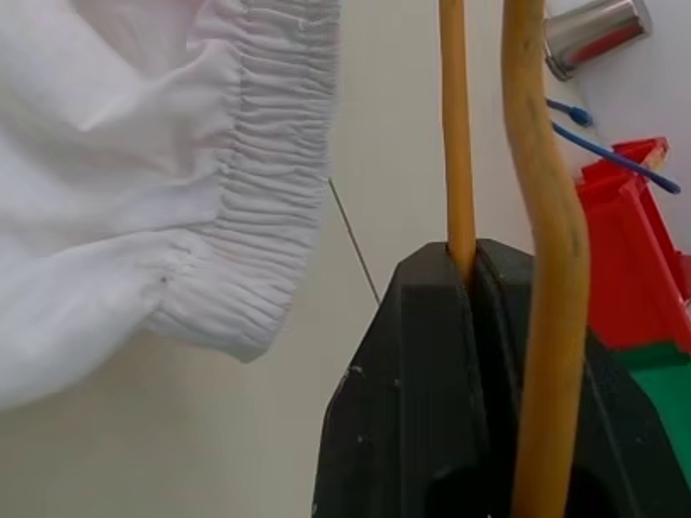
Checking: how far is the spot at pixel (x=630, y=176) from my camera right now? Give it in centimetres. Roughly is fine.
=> 43 cm
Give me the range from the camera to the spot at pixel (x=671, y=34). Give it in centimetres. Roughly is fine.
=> 58 cm
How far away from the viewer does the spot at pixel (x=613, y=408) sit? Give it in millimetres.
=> 63 mm
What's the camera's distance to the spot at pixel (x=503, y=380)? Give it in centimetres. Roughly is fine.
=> 7 cm
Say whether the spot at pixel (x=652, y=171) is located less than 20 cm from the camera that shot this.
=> No
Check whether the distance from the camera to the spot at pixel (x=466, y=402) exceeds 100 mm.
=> No
